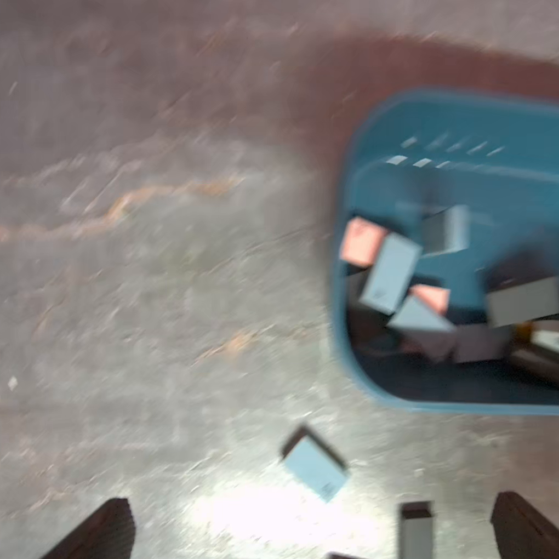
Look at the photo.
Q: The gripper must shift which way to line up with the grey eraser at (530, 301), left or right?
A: Right, that's it.
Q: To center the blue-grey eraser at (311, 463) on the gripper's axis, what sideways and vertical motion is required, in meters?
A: It's 0.001m left and 0.120m down.
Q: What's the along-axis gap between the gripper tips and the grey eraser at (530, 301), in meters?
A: 0.161m more.
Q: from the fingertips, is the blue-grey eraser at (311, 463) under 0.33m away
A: yep
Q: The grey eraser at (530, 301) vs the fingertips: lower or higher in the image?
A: In the image, the grey eraser at (530, 301) appears higher than the fingertips.
